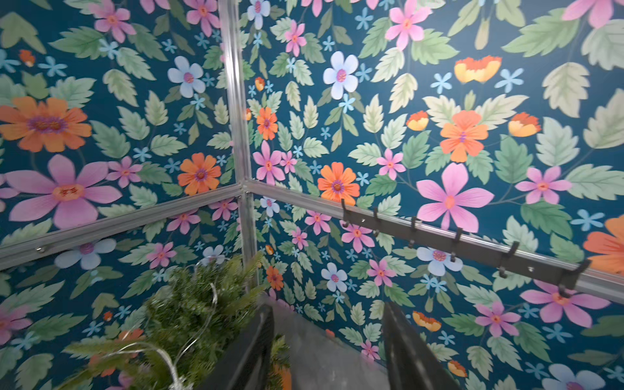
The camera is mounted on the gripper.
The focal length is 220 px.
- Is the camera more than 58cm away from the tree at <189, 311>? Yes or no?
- No.
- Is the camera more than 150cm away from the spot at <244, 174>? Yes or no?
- No.
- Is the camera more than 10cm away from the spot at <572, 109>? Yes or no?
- Yes.
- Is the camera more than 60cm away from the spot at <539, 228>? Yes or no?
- No.
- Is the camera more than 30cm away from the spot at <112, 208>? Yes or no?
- Yes.
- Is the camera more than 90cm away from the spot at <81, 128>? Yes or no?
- No.
